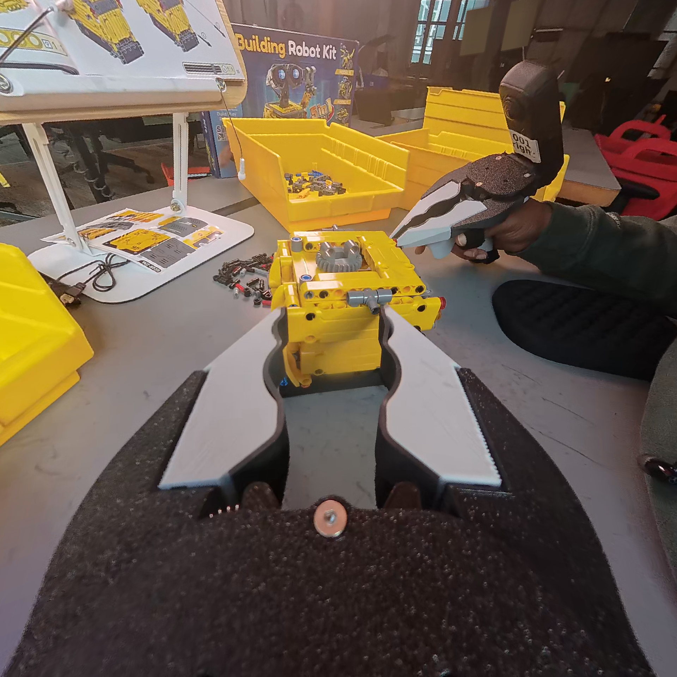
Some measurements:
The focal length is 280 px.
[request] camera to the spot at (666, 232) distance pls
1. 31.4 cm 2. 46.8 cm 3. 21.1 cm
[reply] 1.
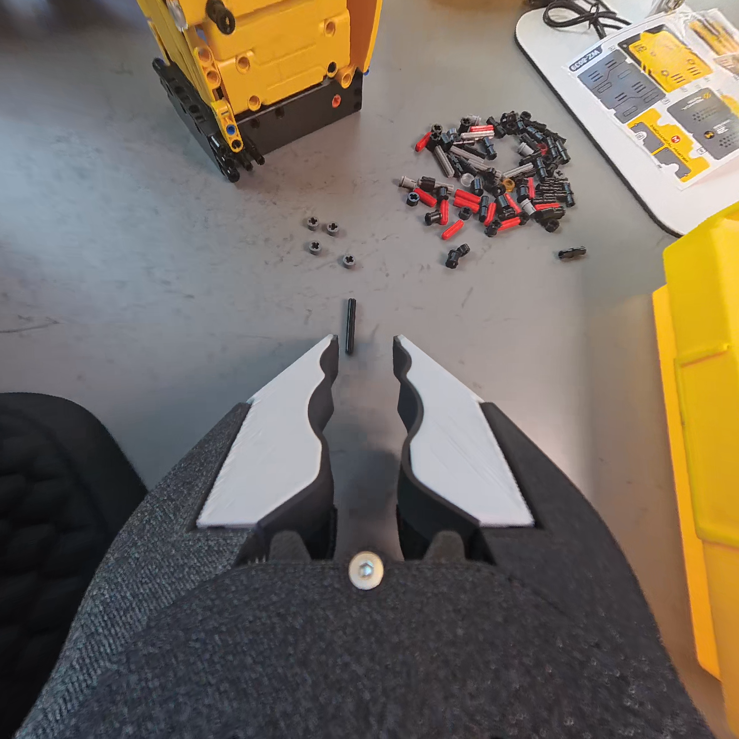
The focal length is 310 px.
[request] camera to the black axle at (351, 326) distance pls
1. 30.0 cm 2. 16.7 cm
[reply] 2.
